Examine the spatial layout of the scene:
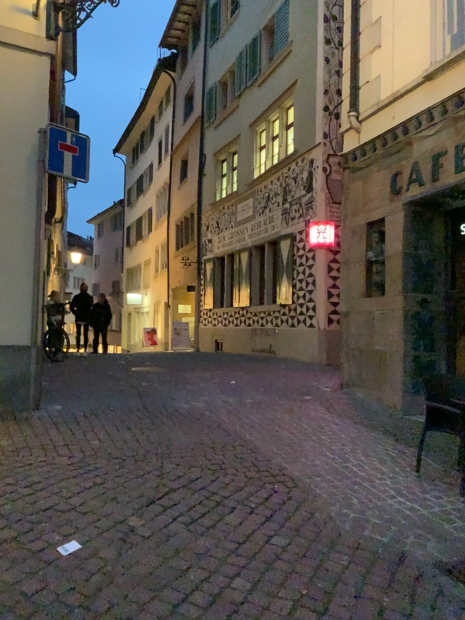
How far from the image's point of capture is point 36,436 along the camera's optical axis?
441 cm

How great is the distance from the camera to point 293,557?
2.73 metres

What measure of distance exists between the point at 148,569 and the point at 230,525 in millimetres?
684

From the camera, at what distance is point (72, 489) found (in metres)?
3.31

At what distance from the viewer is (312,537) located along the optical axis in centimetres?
297

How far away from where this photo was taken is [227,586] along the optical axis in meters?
2.41

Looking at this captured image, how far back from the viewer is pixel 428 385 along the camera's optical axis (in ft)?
13.4

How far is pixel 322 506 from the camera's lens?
3.43 meters

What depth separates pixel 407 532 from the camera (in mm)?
3111

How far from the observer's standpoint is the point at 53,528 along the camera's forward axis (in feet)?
9.08

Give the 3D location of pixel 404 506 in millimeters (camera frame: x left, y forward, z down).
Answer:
(-1175, 3498, 1379)

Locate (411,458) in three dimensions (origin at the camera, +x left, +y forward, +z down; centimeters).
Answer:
(-156, 445, 133)

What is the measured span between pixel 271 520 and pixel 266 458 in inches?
47.3

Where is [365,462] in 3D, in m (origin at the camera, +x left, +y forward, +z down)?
(-1.12, 4.31, 1.33)
